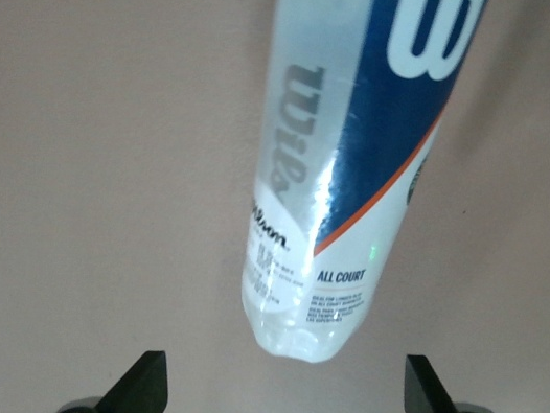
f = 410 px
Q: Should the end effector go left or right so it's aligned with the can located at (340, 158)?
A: right
